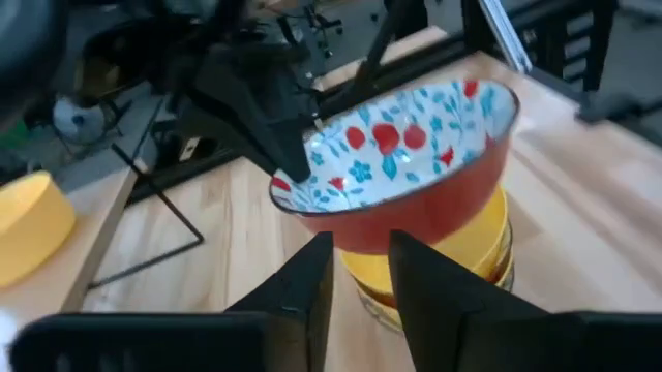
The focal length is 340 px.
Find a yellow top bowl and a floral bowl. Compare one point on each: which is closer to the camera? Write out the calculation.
Yellow top bowl: pixel (37, 216), depth ≈ 28.5 cm
Floral bowl: pixel (408, 155), depth ≈ 20.7 cm
Compare the depths: 20.7 < 28.5
Answer: floral bowl
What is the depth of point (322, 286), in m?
0.07
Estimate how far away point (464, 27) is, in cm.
56.3
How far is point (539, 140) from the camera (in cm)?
38.8
